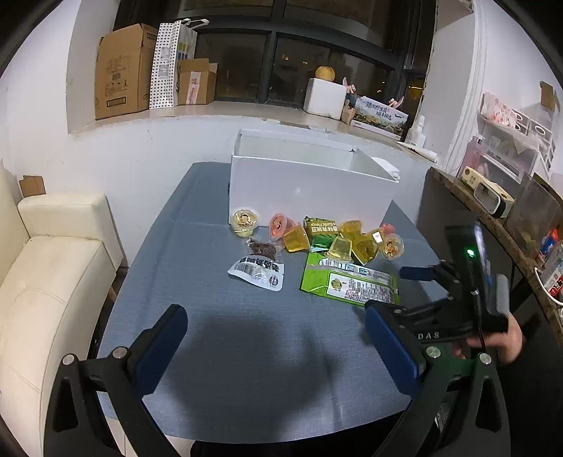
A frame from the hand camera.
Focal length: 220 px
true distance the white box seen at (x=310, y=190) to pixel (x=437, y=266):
22 centimeters.
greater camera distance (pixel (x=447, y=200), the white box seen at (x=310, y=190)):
Pixel (x=447, y=200).
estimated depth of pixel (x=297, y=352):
21 centimeters.
